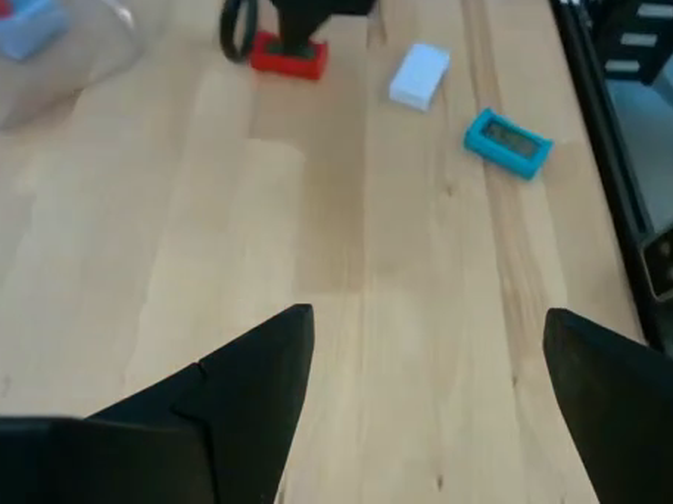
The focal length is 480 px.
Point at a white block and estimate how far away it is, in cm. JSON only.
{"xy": [423, 70], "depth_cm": 40.7}
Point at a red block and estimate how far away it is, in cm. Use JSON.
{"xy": [295, 67], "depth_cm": 40.7}
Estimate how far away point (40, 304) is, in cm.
30.2
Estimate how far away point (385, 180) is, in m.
0.36
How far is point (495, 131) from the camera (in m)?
0.38
